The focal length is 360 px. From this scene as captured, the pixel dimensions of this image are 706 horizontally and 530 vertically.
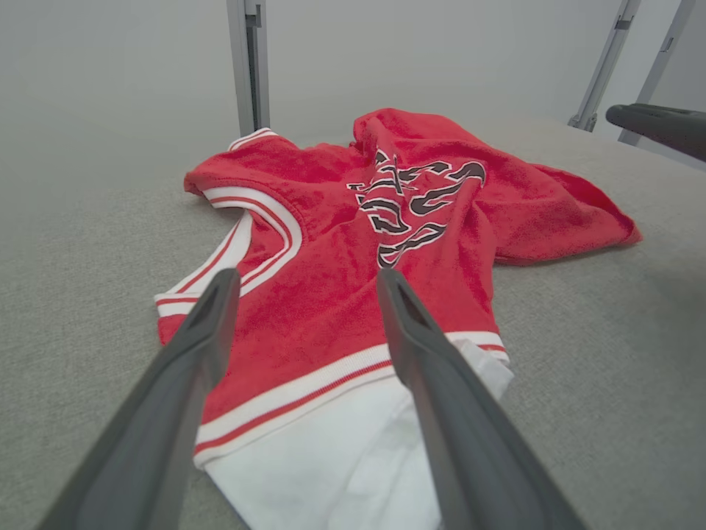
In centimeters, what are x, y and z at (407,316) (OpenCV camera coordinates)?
(1.3, 1.2, 8.7)

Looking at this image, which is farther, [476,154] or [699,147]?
[476,154]

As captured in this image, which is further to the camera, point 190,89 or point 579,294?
point 190,89

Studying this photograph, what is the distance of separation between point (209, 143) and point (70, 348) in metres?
0.592

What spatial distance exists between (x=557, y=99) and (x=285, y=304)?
1.215 meters

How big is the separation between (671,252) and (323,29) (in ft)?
2.116

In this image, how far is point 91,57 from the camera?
51.5 cm

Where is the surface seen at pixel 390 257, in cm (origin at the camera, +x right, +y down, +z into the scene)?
(2.5, -0.5, 24.5)

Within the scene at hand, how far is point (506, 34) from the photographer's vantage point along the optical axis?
87.4 cm

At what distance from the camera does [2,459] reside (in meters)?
0.138

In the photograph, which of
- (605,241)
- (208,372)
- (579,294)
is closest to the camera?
(208,372)

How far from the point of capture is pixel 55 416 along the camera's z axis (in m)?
0.155

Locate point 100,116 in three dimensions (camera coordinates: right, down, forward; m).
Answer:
(-0.429, -0.253, 0.565)

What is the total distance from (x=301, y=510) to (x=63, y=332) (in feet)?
0.531

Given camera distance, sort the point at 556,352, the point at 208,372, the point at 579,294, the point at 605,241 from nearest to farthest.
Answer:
the point at 208,372
the point at 556,352
the point at 579,294
the point at 605,241

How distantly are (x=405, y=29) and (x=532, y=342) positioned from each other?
2.455 feet

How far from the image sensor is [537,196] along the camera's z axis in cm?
30.2

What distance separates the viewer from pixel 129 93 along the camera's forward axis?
56.9 cm

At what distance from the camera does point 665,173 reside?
1.425ft

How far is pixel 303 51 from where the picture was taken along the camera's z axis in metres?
0.673

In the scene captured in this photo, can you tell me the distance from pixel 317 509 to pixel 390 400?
5.3cm

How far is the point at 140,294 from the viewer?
0.215m

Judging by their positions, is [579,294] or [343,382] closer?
[343,382]
